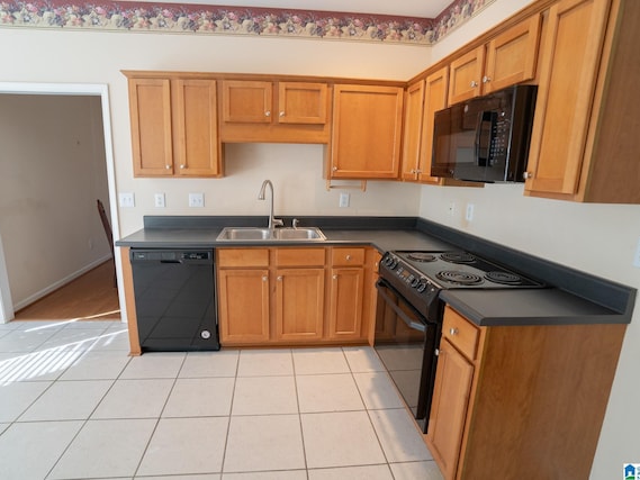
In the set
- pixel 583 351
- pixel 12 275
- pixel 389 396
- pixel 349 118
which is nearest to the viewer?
pixel 583 351

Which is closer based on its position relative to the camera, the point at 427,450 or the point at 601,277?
the point at 601,277

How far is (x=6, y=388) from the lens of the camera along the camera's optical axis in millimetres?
2088

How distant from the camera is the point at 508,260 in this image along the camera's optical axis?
2.02m

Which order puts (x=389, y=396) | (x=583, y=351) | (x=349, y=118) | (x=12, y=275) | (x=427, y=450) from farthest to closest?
1. (x=12, y=275)
2. (x=349, y=118)
3. (x=389, y=396)
4. (x=427, y=450)
5. (x=583, y=351)

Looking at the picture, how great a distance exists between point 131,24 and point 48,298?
2.92m

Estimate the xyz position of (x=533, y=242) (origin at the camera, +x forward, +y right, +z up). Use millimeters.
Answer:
(1861, 1145, -12)

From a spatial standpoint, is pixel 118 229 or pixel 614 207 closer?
pixel 614 207

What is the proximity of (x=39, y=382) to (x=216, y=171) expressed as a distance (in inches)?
73.6

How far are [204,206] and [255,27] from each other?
60.2 inches

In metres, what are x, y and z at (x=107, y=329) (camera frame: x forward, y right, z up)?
(2.92, -1.89, -0.80)

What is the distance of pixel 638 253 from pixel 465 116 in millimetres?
938

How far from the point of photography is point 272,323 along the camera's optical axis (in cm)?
263

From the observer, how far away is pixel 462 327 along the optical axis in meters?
1.45

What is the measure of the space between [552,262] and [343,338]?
1.56 m

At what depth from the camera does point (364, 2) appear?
2617 mm

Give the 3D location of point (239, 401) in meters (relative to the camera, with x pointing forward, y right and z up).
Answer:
(2.08, -0.51, -1.01)

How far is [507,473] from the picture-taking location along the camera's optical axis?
1.47 meters

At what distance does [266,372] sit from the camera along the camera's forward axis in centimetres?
240

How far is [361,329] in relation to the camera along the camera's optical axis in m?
2.74

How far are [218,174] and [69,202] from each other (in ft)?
9.04

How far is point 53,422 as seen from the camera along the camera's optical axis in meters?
1.83

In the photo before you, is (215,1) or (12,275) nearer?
(215,1)
